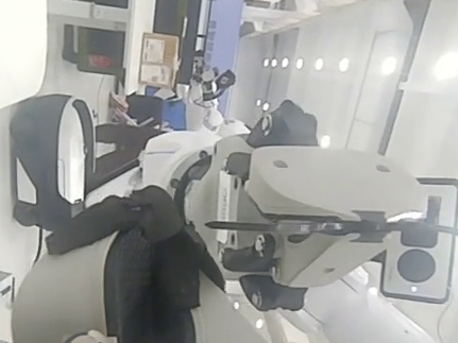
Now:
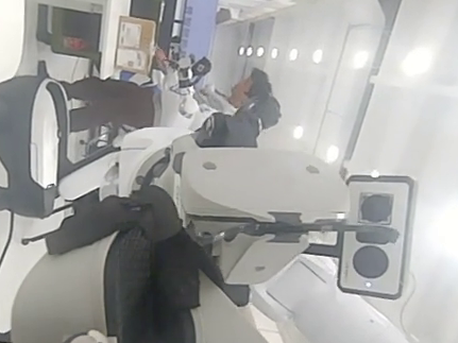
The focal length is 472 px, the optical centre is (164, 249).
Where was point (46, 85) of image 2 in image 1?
[72, 103]
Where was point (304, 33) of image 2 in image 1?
[329, 42]
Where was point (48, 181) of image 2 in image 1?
[75, 196]
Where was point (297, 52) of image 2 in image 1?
[322, 61]
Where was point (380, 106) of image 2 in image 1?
[410, 113]
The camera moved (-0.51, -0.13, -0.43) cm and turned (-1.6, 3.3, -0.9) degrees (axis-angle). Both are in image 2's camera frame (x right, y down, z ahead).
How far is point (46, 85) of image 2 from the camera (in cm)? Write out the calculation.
Match in image 1: (72, 103)
Lens distortion: small
Corrected for the turn = (72, 103) rotated by (1.6, -3.3, 0.9) degrees = (45, 85)
Disparity in x = 45 - 46 = -1 px, too small to triangulate
Depth ≈ 226.1 cm
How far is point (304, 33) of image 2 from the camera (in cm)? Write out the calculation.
Match in image 1: (329, 42)
Lens distortion: small
Corrected for the turn = (329, 42) rotated by (1.6, -3.3, 0.9) degrees = (304, 33)
Disparity in x = 304 - 304 = 0 px, too small to triangulate
Depth ≈ 672.1 cm
